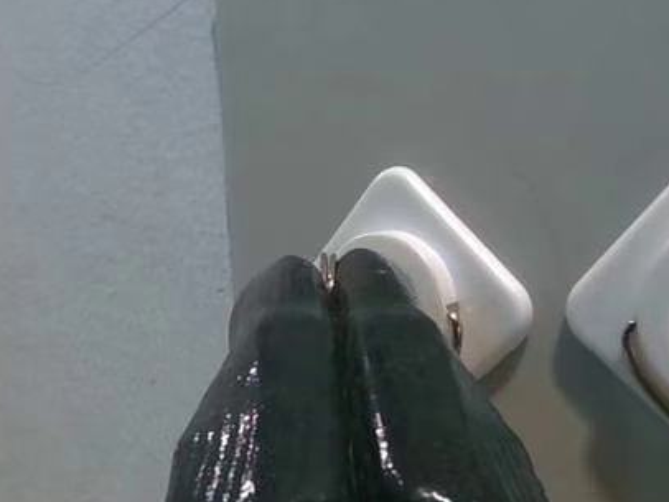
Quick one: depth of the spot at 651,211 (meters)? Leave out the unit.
0.099
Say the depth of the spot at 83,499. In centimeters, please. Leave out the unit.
22.2
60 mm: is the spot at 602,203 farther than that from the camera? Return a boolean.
true
